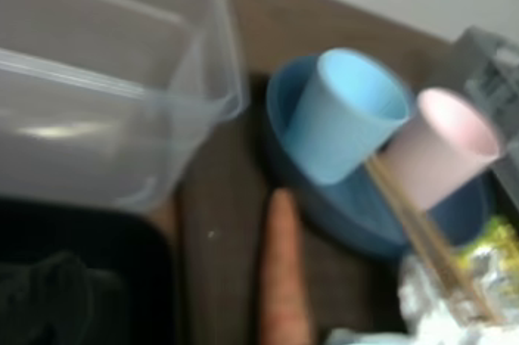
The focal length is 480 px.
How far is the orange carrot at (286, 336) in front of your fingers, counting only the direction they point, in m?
Roughly 0.092 m.
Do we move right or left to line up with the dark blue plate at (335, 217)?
Easy: right.
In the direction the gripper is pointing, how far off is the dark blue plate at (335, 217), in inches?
6.8 in ahead.
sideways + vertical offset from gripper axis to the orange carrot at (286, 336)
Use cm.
Go 1.2 cm to the left and 13.2 cm down.
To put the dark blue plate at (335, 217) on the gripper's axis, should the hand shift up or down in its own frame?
It's down in the gripper's frame.
